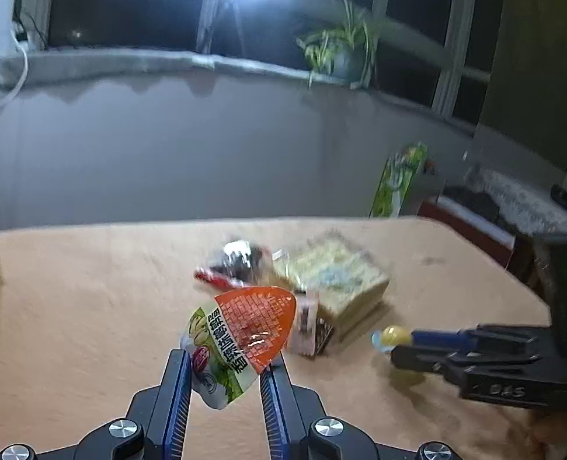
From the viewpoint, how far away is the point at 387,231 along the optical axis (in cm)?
53.4

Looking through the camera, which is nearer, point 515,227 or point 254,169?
point 254,169

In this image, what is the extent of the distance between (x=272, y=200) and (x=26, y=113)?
639 mm

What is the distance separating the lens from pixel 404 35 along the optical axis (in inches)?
70.33

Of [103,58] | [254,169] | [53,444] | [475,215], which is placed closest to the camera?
[53,444]

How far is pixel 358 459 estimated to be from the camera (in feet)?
0.208

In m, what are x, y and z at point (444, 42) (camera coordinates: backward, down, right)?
(-1.928, -1.211, 1.072)

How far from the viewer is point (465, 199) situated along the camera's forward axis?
1.170 meters

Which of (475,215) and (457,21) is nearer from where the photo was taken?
(475,215)

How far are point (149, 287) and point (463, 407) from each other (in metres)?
0.286

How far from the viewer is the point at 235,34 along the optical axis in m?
0.772

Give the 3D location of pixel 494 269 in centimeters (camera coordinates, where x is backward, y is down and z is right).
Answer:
(-51.2, 5.2, 34.6)

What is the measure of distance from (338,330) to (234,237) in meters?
0.178

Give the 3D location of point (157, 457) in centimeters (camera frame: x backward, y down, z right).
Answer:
(-6.4, 5.0, -2.6)

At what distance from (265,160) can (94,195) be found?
0.420 metres

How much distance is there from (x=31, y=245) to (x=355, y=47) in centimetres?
88.3

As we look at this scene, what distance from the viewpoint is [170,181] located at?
0.790 m

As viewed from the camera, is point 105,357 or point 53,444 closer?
point 53,444

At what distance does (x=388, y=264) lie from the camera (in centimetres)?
43.6

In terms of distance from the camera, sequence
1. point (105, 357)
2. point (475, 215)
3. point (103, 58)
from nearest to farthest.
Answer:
point (105, 357)
point (103, 58)
point (475, 215)

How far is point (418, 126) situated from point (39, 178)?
108.6 cm

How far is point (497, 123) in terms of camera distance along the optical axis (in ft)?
3.933

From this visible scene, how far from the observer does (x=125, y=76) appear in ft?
2.111
